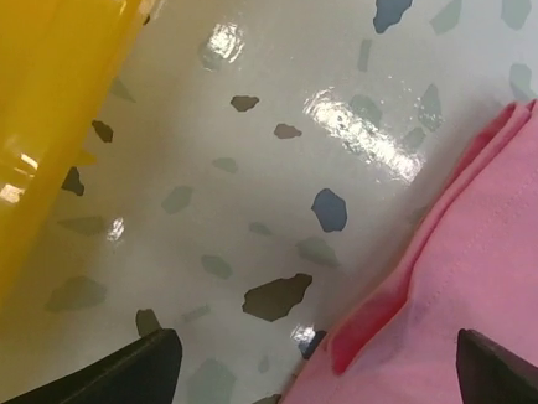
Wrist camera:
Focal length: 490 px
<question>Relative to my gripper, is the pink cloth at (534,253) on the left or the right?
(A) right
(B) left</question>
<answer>A</answer>
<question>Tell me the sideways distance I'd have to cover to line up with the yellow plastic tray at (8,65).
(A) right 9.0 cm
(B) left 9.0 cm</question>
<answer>B</answer>
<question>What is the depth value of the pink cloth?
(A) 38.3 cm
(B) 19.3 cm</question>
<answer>B</answer>
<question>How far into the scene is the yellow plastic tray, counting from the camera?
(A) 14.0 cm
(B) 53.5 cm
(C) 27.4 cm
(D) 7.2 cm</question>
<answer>A</answer>
